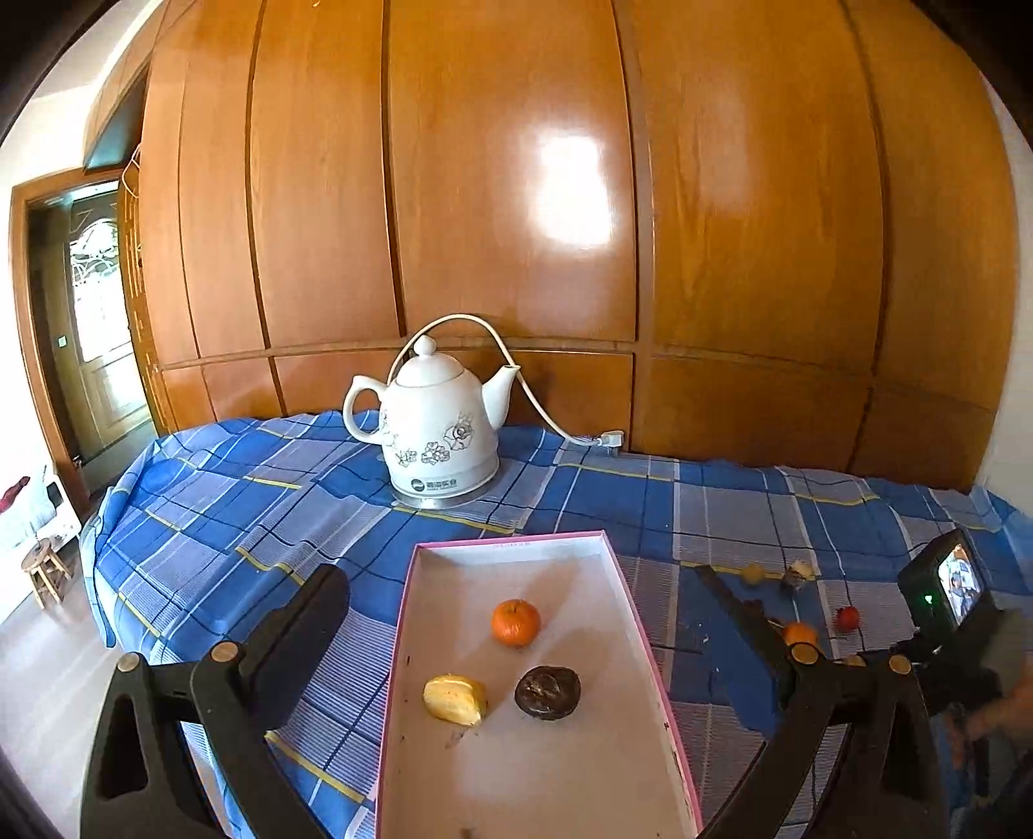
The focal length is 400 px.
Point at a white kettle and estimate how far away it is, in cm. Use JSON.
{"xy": [439, 417], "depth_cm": 44.7}
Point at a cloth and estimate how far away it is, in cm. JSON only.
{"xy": [213, 528], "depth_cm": 45.5}
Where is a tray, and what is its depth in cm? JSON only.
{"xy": [607, 770], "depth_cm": 19.6}
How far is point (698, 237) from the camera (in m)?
0.429
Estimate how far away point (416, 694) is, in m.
0.257
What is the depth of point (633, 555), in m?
0.393
